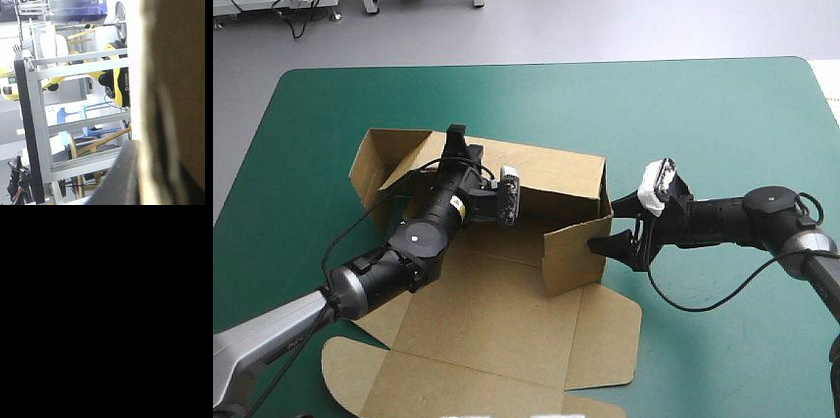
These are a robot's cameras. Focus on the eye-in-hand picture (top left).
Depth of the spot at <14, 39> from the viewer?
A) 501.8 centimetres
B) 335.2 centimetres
A
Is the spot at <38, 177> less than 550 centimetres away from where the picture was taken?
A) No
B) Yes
B
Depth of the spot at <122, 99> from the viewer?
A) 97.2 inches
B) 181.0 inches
B
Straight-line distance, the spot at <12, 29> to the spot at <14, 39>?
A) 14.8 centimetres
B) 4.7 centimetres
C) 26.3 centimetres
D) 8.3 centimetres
A
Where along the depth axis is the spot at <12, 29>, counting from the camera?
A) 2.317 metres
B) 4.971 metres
B
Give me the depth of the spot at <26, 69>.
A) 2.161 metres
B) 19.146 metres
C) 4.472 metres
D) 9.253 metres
A
